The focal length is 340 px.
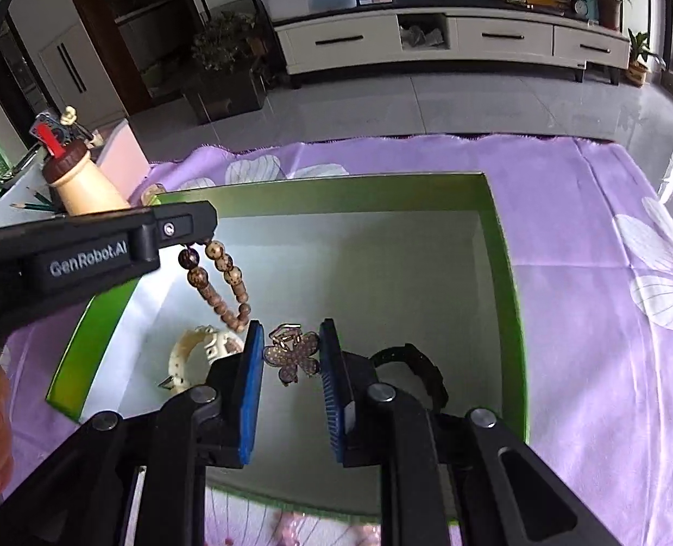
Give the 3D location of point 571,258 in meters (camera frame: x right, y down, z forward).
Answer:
(0.202, -0.007, 0.234)

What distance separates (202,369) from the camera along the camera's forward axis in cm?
22.6

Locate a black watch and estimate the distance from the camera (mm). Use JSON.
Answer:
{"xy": [413, 369], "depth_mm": 206}

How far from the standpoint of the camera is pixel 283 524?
0.523 ft

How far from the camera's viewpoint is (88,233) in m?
0.062

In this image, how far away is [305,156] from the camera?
0.379 metres

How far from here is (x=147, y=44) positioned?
2146 mm

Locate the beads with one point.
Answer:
[217,278]

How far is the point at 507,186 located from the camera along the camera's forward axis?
0.297 meters

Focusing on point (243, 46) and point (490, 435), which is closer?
point (490, 435)

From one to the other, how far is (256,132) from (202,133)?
1.152ft

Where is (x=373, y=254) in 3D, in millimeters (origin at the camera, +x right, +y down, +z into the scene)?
(30, -14, 269)

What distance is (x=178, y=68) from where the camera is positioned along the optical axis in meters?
2.528

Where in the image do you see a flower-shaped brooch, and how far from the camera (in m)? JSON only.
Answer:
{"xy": [293, 354], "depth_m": 0.116}

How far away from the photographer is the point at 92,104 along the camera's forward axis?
6.280 feet

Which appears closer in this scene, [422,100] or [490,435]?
[490,435]

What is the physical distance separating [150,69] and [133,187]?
2784mm

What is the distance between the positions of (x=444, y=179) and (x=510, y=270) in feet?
0.281

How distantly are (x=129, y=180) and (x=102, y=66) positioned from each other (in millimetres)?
2317

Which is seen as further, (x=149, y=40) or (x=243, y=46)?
(x=149, y=40)

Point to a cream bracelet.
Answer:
(197, 354)
